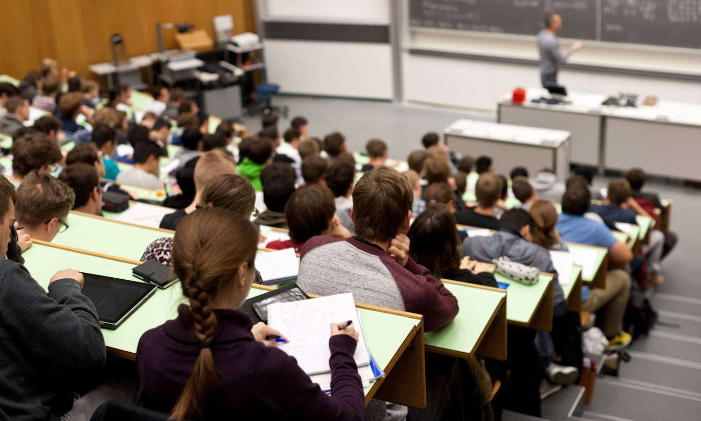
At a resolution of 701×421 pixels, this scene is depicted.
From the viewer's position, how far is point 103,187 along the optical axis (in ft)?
13.3

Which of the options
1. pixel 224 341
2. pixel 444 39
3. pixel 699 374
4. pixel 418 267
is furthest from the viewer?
pixel 444 39

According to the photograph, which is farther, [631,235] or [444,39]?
[444,39]

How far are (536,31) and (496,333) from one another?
6.70 metres

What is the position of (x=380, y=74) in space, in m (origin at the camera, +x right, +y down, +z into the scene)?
(0.44, -2.03, 9.82)

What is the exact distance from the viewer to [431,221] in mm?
2510

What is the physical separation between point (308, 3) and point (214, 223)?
30.3 feet

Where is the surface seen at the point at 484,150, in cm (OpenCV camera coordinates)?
(139, -62, 679)

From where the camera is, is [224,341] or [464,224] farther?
[464,224]

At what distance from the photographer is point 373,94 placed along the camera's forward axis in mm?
10008

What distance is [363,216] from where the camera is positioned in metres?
2.06

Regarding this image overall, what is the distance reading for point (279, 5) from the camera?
34.0 feet

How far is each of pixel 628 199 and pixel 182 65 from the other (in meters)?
6.26

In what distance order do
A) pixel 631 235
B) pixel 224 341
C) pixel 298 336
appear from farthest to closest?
pixel 631 235
pixel 298 336
pixel 224 341

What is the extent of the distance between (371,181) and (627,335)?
294 cm

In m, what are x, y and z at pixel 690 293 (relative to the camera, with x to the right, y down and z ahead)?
(2.52, 0.61, 4.87)

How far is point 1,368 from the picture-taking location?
159 cm

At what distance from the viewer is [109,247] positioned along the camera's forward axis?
8.65 ft

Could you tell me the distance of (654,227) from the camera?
511cm

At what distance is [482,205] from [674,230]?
2.74 metres

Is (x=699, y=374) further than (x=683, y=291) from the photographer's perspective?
No

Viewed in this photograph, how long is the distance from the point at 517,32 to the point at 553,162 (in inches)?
108

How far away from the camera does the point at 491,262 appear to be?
317 centimetres
